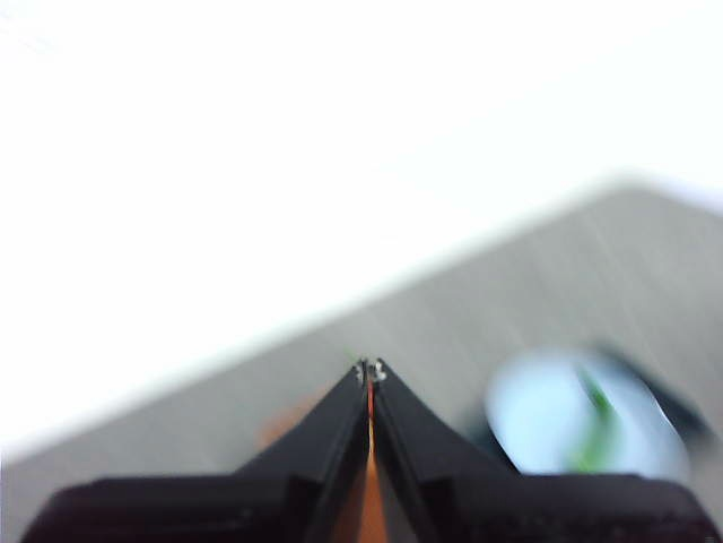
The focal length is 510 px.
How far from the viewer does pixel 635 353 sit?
0.715 m

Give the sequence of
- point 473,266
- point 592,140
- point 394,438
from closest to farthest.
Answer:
point 394,438, point 473,266, point 592,140

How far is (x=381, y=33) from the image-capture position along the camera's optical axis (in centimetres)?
76.3

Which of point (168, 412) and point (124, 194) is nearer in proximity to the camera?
point (124, 194)

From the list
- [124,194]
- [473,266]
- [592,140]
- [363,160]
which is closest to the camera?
[124,194]

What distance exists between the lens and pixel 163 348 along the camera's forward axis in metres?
0.796

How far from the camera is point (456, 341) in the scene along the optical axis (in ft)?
2.585

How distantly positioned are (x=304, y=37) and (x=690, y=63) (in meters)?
0.802

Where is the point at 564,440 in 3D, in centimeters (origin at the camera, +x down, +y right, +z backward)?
(20.2, 23.3, -62.0)

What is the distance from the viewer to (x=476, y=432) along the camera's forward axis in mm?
652

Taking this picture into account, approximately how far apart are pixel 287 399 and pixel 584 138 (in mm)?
771

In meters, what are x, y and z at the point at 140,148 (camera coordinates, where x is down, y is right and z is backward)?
(-0.163, -0.303, -0.682)

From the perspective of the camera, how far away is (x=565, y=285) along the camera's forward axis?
851mm

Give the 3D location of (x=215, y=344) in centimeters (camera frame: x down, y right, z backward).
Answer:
(11.8, -25.3, -83.8)

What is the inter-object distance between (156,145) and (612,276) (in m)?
0.727

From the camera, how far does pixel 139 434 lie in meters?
0.734

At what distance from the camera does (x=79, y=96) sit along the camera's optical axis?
0.629 metres

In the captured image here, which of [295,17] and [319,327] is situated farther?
[319,327]

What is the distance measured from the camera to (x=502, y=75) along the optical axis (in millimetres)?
885

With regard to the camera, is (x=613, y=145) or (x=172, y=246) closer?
(x=172, y=246)

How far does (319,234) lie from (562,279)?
415 millimetres

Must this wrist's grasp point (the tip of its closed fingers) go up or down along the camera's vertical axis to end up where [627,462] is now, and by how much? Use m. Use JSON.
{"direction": "down", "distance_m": 0.189}

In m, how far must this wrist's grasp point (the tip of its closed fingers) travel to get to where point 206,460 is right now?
0.628

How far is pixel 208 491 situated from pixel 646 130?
1.255 metres

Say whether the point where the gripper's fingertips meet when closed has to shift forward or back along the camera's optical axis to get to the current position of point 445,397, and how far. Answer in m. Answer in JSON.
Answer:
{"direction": "forward", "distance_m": 0.571}

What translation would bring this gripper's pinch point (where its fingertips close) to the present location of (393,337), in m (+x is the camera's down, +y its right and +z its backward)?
(0.078, 0.038, -0.685)

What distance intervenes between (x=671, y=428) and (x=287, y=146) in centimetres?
63.1
